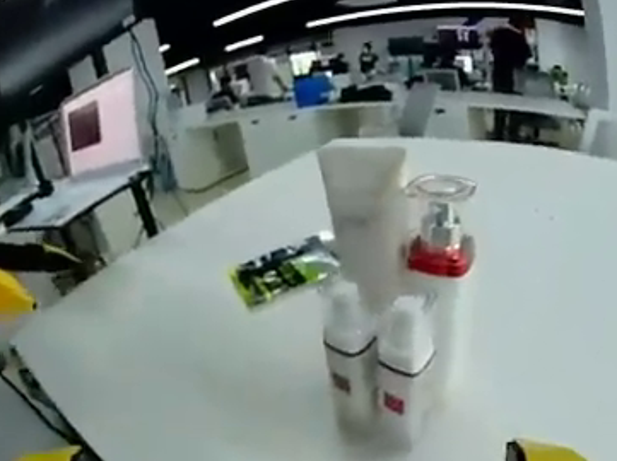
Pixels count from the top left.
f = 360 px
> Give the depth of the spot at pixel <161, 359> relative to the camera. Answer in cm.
35.0 centimetres.
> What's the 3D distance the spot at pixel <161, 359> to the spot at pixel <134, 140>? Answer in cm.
55.9 centimetres.
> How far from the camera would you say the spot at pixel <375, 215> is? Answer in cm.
21.6 centimetres.
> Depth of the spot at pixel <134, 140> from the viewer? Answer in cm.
72.7 centimetres.
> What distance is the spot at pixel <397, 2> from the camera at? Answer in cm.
447.4 centimetres.
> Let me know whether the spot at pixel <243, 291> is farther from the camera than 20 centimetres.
Yes.
